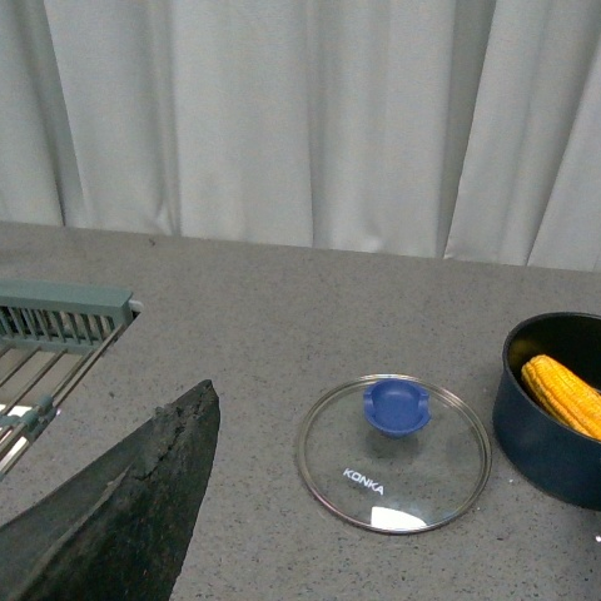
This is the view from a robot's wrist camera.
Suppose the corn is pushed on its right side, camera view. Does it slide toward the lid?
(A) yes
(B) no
(A)

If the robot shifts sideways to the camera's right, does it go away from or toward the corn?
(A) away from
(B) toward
(B)

